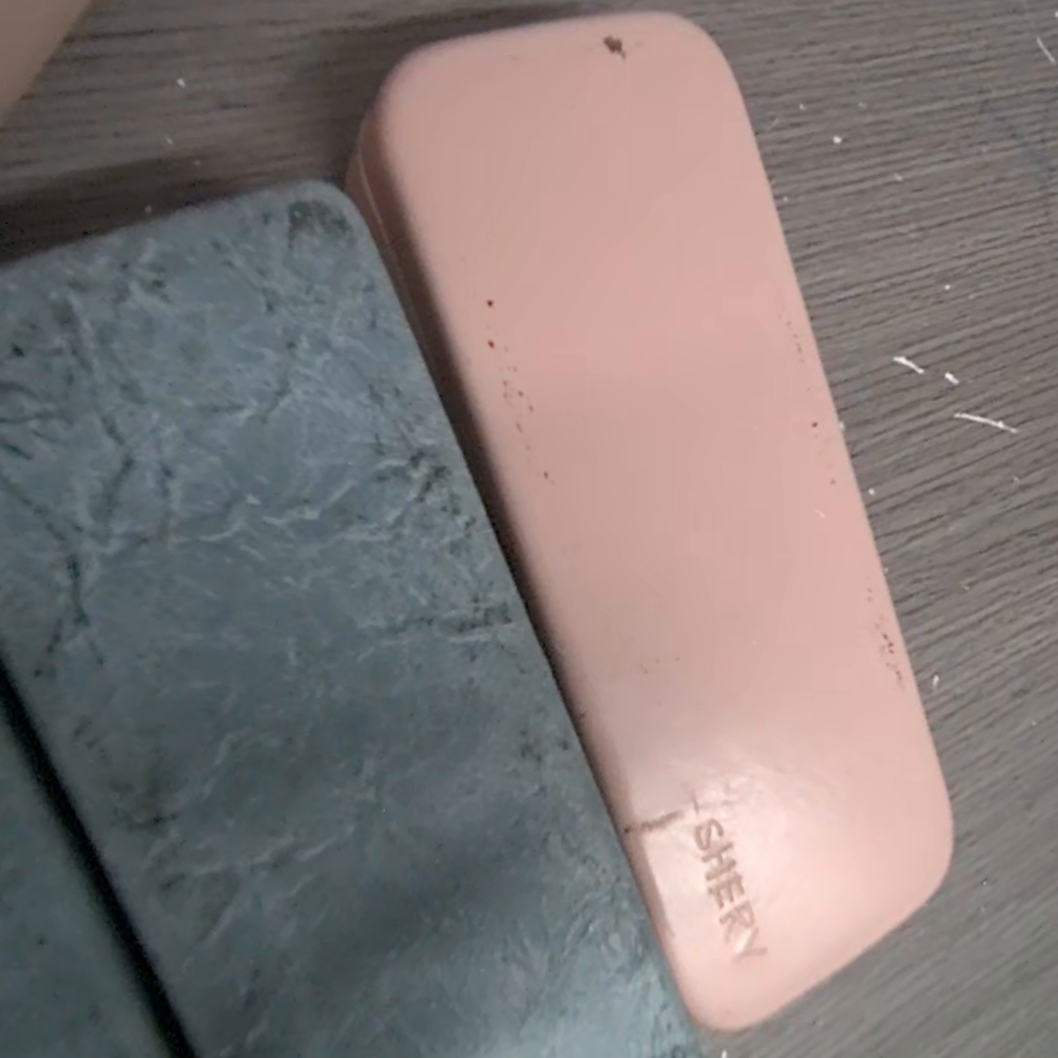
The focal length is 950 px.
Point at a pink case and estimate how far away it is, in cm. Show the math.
Location: (562, 194)
Edge pixels: (501, 33), (876, 941)
Span in pixels = √((876 − 501)² + (941 − 33)²) = 982 px
Real span ≈ 15.8 cm
Distance = focal length × real span ÷ span in pixels = 950 × 15.8 ÷ 982 = 15.3 cm
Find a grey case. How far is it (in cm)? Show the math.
Location: (166, 418)
Edge pixels: (112, 879), (549, 669)
Span in pixels = √((549 − 112)² + (879 − 669)²) = 485 px
Real span ≈ 6.3 cm
Distance = focal length × real span ÷ span in pixels = 950 × 6.3 ÷ 485 = 12.3 cm
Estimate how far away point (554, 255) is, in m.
0.150
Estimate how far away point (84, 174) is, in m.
0.150
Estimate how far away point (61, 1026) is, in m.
0.115
